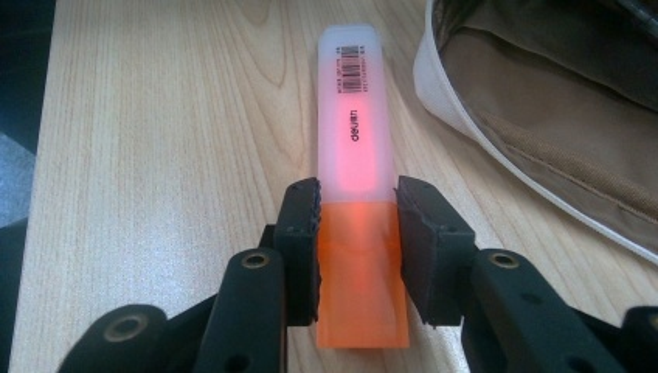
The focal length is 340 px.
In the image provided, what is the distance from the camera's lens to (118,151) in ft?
0.426

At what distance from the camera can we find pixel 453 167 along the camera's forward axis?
0.121 metres

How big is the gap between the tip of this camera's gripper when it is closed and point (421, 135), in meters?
0.039

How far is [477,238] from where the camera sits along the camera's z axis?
109mm

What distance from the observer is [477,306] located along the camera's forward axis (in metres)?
0.066

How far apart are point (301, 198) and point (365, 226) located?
0.018 meters

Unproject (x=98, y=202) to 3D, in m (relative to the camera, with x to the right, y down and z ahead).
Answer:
(-0.083, 0.006, 0.120)

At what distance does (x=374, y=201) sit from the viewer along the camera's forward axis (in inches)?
3.50

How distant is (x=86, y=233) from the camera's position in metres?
0.115

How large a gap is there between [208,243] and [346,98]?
2.59 inches

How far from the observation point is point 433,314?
0.071 metres

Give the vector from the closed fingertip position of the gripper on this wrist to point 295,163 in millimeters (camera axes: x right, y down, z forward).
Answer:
(-21, -15, 12)

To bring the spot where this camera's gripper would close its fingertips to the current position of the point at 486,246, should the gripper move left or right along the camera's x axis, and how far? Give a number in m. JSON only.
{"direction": "right", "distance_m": 0.042}

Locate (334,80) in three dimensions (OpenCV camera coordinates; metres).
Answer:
(0.002, -0.036, 0.113)

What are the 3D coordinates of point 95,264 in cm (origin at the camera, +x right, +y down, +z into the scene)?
(-7.7, 2.6, 11.0)

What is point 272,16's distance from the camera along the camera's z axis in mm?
161

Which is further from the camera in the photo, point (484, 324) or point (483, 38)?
point (483, 38)

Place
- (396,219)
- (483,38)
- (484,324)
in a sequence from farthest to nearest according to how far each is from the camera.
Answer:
(483,38), (396,219), (484,324)

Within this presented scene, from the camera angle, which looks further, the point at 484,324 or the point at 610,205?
the point at 610,205

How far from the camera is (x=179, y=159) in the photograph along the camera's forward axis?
127 mm

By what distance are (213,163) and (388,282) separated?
8.0 centimetres

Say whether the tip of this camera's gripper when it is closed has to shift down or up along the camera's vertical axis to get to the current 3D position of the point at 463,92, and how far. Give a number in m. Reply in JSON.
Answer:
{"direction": "up", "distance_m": 0.041}

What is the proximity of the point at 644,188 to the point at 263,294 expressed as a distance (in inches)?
4.82

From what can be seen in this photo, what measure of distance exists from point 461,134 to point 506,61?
3.3 cm

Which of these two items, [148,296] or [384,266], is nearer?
[384,266]

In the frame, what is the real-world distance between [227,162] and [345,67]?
5.5 centimetres

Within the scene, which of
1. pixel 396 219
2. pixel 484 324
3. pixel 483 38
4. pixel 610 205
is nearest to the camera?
pixel 484 324
